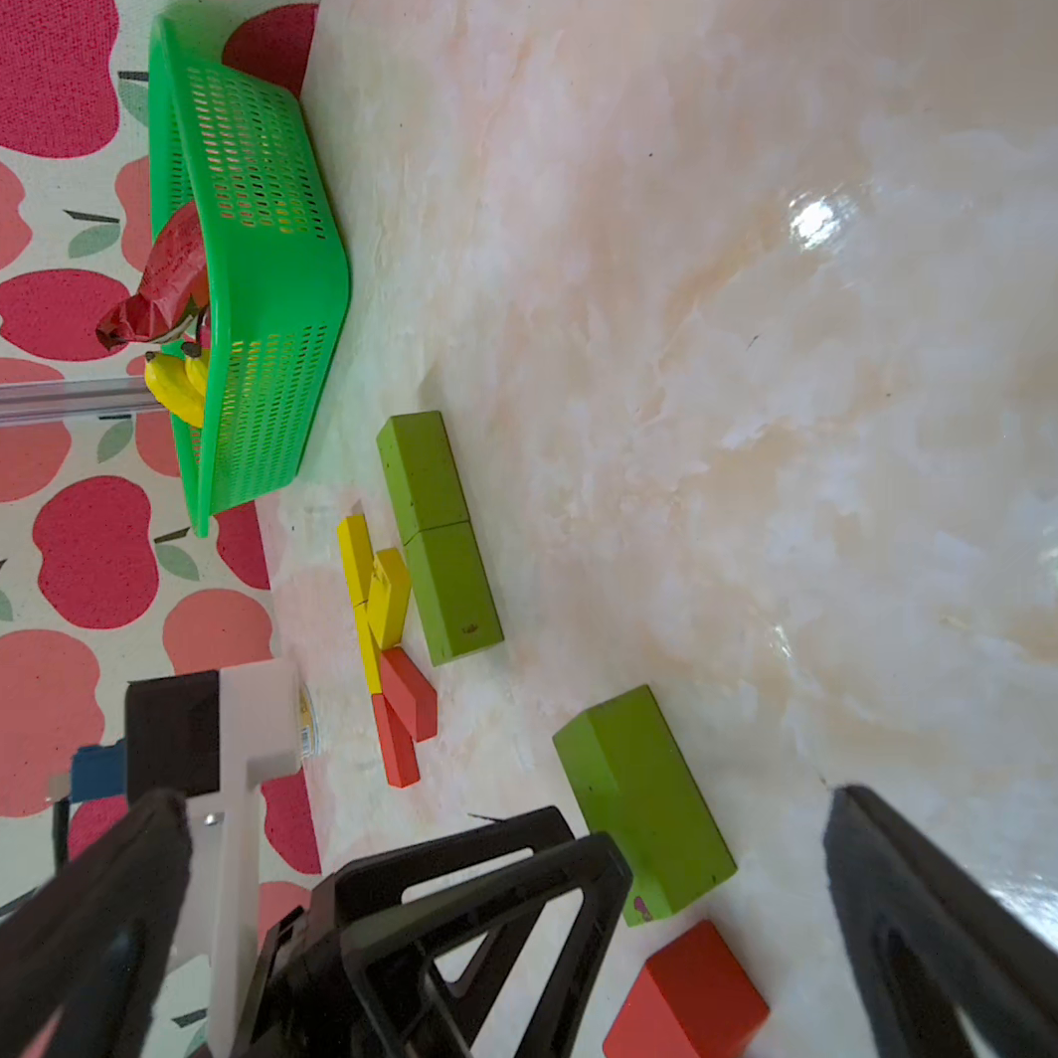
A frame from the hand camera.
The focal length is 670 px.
Range to the green block at pixel (623, 762)?
(A) 9 inches (B) 1 inch (C) 4 inches (D) 2 inches
A
how far the green block at pixel (623, 762) from the red building block at pixel (696, 1010)
(A) 1 inch (B) 3 inches
B
Planning a pinch grasp: is the green block at pixel (623, 762) narrower than the 3.2 inches finger gap?
(A) No (B) Yes
B
